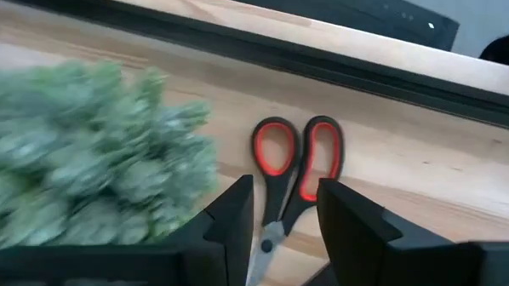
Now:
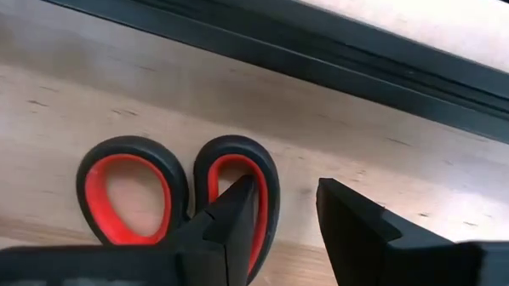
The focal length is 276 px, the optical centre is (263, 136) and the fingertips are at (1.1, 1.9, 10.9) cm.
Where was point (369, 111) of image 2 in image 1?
[402, 108]
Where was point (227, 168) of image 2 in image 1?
[321, 130]
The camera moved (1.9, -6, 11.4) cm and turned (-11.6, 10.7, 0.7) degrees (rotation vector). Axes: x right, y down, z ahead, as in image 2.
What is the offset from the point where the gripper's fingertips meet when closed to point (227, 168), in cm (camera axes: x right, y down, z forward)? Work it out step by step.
In image 1: (321, 130)
Lens distortion: small
With the camera's turn undone = (321, 130) rotated by (11.6, -10.7, -0.7) degrees = (269, 73)
Disparity in y = 73 − 168 = -95 px
Pixels from centre = 73 − 136 = -63 px
Depth = (focal length × move down − pixels from centre × move ahead) / disparity = (276 × (-6) − (-63) × 11.4) / (-95) = (-1656 − (-718.2)) / (-95) = -937.8 / (-95) = 9.9 cm
Right of the camera = (x − centre x) × depth / focal length = (227 − 263) × 9.9 / 276 = -1.3 cm
Down from the camera = (y − centre y) × depth / focal length = (168 − 136) × 9.9 / 276 = 1.1 cm
From the fingertips = (right, down, depth) − fingertips = (-1.3, 1.1, 9.9) − (1.1, 1.9, 10.9) = (-2.4, -0.8, -1.0) cm
Between the fingers? maybe
